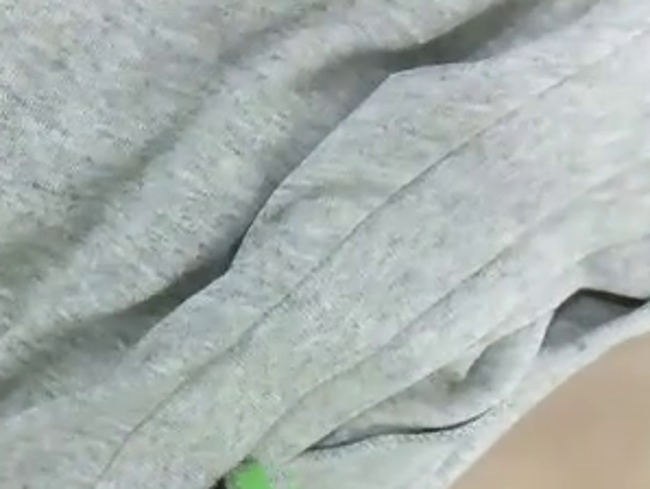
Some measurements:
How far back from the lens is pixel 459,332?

about 128 mm

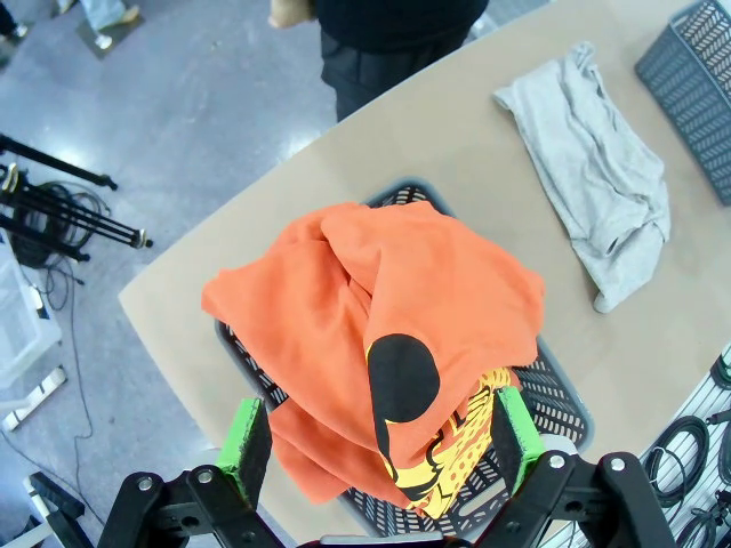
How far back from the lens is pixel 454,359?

about 212 mm

